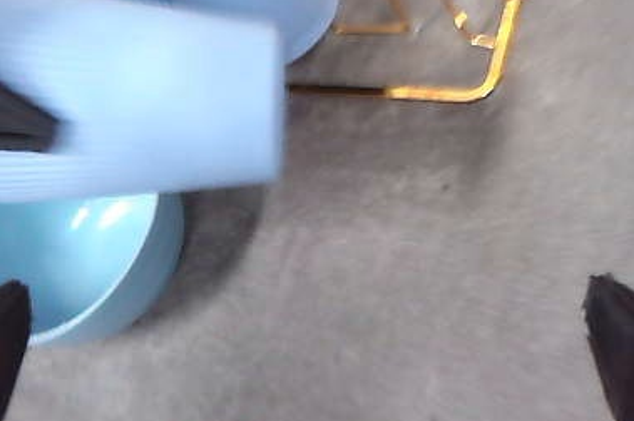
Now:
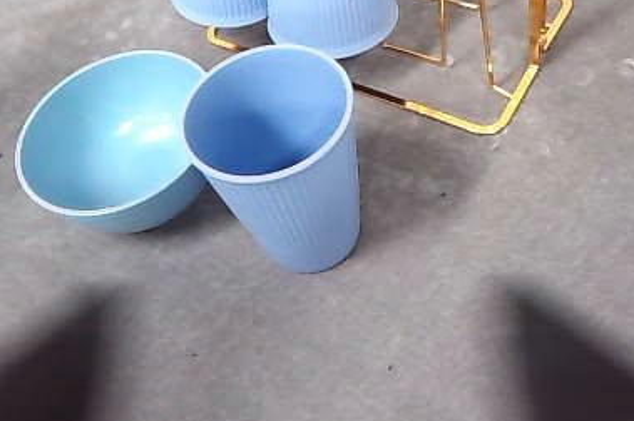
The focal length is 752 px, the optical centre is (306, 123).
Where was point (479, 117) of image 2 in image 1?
[465, 82]
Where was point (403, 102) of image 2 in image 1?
[376, 91]
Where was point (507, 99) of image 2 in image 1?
[490, 50]
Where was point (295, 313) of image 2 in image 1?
[311, 379]
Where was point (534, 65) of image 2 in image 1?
[512, 0]
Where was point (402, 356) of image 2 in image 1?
[444, 402]
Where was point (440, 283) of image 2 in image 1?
[467, 297]
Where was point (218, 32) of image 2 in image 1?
hidden
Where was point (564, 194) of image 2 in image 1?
[586, 145]
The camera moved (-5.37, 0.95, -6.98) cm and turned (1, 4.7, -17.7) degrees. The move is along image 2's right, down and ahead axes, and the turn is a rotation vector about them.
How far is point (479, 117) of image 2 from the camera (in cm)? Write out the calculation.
In image 1: (465, 82)
Lens distortion: small
Corrected for the turn = (465, 82) rotated by (-1, -4.7, 17.7) degrees = (405, 136)
Shift in x = 405 − 479 = -74 px
Pixels from centre = 405 − 306 = 99 px
Depth = (focal length × move right − pixels from centre × move ahead) / shift = (752 × (-5.37) − 99 × (-6.98)) / (-74) = (-4038.24 − (-691.02)) / (-74) = -3347.22 / (-74) = 45.2 cm
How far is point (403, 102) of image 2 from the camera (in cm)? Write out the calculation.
In image 1: (376, 91)
Lens distortion: small
Corrected for the turn = (376, 91) rotated by (-1, -4.7, 17.7) degrees = (319, 117)
Shift in x = 319 − 403 = -84 px
Pixels from centre = 319 − 306 = 13 px
Depth = (focal length × move right − pixels from centre × move ahead) / shift = (752 × (-5.37) − 13 × (-6.98)) / (-84) = (-4038.24 − (-90.74)) / (-84) = -3947.5 / (-84) = 47.0 cm
